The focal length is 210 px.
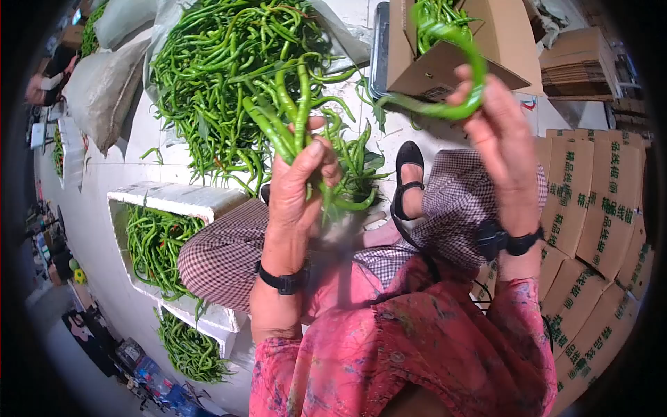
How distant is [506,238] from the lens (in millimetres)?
217

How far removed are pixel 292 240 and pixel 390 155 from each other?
0.47m

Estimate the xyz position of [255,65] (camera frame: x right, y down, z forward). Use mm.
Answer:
(-196, -323, 429)

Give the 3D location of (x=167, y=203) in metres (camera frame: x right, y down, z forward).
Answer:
(-0.444, 0.019, 0.439)

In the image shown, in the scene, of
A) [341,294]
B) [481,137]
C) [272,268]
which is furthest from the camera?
[341,294]

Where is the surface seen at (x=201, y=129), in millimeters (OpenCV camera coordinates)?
(-412, -208, 541)

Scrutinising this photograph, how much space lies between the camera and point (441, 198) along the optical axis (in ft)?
1.42

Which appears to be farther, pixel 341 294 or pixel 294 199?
pixel 341 294

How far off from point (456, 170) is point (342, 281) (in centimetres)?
32.9

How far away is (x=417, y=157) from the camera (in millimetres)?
604

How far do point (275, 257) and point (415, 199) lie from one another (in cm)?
41.6

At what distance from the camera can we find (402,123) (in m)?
0.61

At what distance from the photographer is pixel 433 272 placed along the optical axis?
12.98 inches

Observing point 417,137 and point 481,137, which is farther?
point 417,137

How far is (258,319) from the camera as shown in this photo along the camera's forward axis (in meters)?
0.28

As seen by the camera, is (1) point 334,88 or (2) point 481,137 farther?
(1) point 334,88

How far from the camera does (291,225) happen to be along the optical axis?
0.847 feet

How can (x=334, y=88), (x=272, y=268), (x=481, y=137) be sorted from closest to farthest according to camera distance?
(x=481, y=137)
(x=272, y=268)
(x=334, y=88)

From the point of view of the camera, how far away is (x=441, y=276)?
323 mm

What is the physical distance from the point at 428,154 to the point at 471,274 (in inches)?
15.71

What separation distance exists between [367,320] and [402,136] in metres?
0.54

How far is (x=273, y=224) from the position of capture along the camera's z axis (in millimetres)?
255

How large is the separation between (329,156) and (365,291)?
23.0 centimetres
